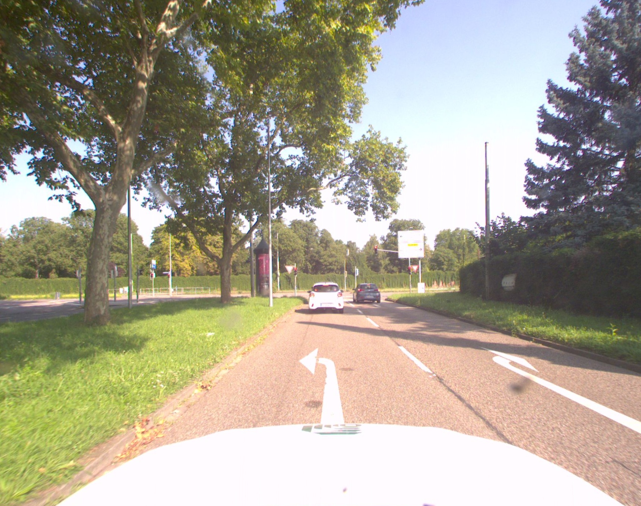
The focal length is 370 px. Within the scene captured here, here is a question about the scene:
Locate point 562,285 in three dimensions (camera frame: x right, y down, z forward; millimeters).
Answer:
(9423, 1279, 14018)

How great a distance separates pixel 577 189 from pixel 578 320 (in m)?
7.25

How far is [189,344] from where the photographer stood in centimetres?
742

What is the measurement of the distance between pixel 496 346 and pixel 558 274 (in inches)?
333

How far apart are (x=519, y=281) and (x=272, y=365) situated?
1526 centimetres

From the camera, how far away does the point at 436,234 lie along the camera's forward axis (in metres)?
32.1

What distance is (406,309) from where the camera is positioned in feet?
63.4

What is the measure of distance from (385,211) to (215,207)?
11.0m

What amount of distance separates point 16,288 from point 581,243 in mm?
79939

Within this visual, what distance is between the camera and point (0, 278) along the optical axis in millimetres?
64442

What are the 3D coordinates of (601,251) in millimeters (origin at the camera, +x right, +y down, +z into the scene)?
(9106, -31, 11736)

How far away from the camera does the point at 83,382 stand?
4.60m

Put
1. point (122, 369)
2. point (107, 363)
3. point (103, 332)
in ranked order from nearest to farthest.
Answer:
point (122, 369), point (107, 363), point (103, 332)

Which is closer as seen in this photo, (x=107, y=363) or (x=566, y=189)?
(x=107, y=363)

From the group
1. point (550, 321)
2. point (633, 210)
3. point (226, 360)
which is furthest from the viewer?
point (633, 210)

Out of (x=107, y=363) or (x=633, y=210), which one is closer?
(x=107, y=363)

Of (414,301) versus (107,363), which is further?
(414,301)

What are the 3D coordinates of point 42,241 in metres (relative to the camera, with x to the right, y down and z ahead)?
(-52.47, -1.97, 70.81)

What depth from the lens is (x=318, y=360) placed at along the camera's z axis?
690 cm

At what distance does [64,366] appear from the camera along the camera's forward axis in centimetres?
520

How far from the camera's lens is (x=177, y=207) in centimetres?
2378

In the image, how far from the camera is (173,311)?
16917 millimetres

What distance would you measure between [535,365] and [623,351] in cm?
163
